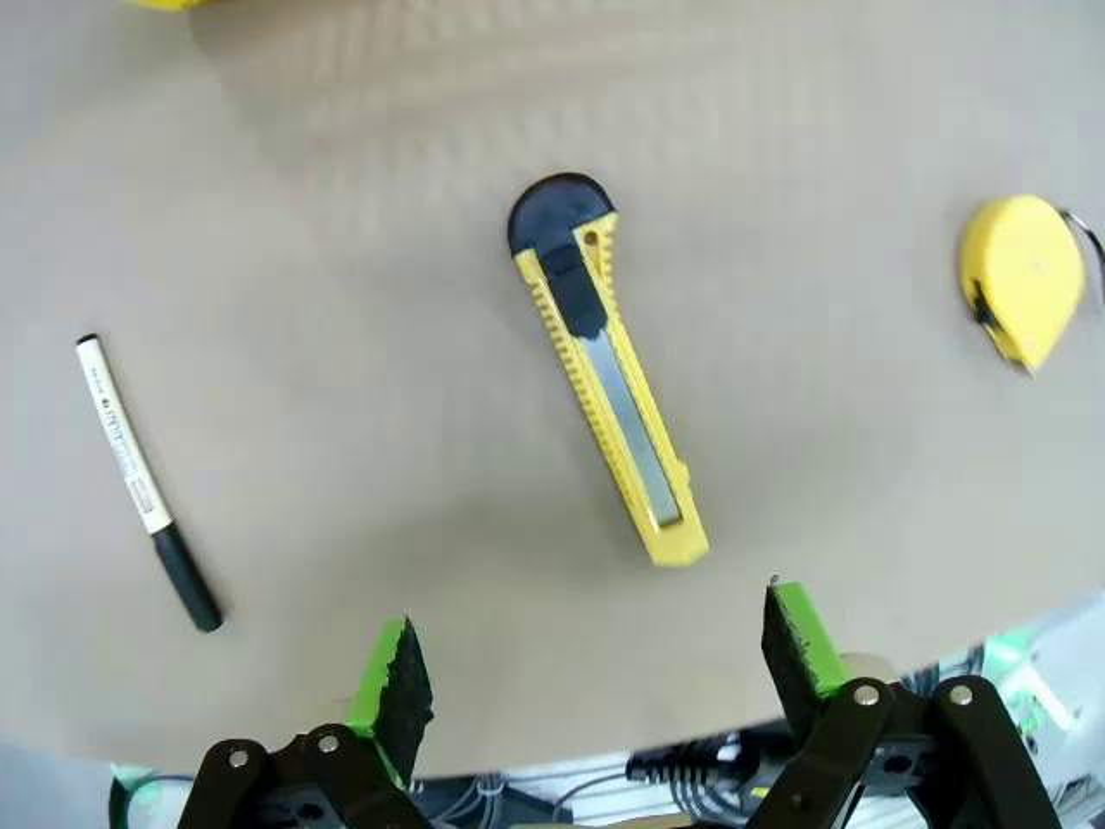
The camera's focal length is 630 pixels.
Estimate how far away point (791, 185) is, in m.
0.20
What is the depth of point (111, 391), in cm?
21.6
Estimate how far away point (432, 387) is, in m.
0.22
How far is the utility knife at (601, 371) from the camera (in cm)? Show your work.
Actual size ≈ 14.5 cm
Edge pixels: (547, 176), (656, 565)
Apparent size = √((656 − 547)² + (565 − 176)²) = 404 px
Depth = focal length × actual size / apparent size = 630 × 14.5 / 404 = 22.6 cm
